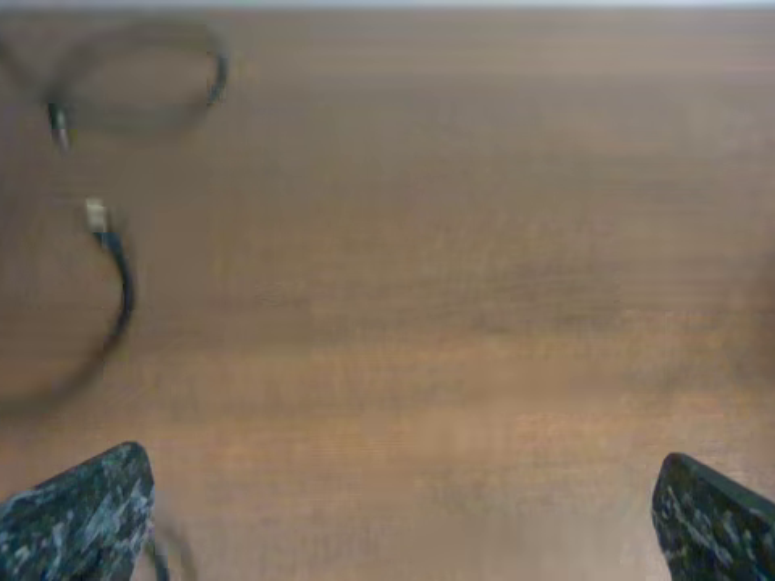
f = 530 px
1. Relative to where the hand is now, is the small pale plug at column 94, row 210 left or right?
Hmm, left.
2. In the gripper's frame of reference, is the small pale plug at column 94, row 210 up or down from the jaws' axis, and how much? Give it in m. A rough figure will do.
Shift 0.05 meters down.
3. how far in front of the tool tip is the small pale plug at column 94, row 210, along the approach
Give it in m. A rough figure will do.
The small pale plug at column 94, row 210 is 0.31 meters ahead.
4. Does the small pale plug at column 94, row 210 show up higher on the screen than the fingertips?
Yes.
